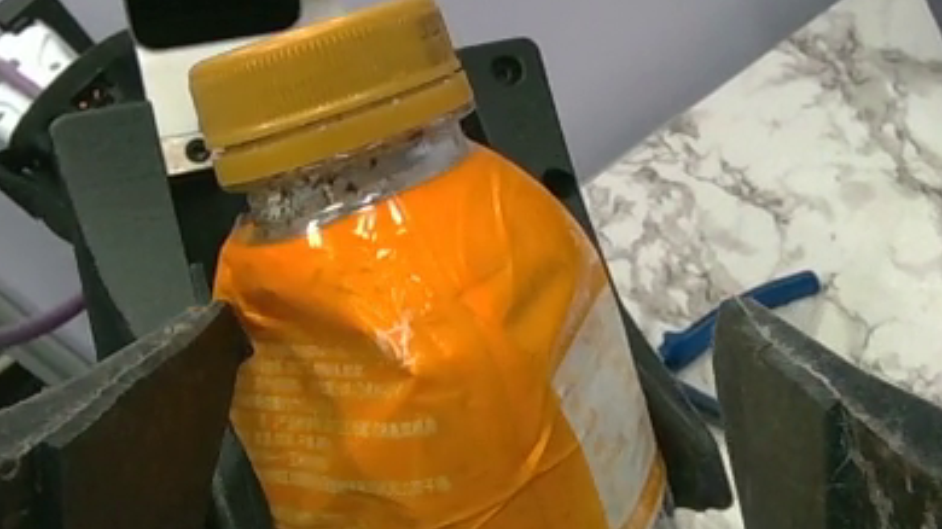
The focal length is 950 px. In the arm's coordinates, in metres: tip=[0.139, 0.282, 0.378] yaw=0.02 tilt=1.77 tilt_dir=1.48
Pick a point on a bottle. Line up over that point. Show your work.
Bottle: pixel (440, 414)
Where the gripper would land: (472, 322)
Error right in the picture ≈ 0.003 m
Error up in the picture ≈ -0.029 m
Picture right, in the arm's axes = (cos(yaw), sin(yaw)) = (cos(0.02), sin(0.02)) = (1.000, 0.020)
Picture up, in the arm's axes = (-sin(yaw), cos(yaw)) = (-0.020, 1.000)
Move = error right × picture right + error up × picture up = 0.003 × (1.000, 0.020) + (-0.029) × (-0.020, 1.000) = (0.004, -0.029) m
Target = tip + move = (0.139, 0.282) + (0.004, -0.029) = (0.143, 0.253) m
Distance to move = √(0.004² + (-0.029)²) = 0.029 m
Lined up to begin with (within 0.02 m)? 0.029 ≥ 0.02, so no
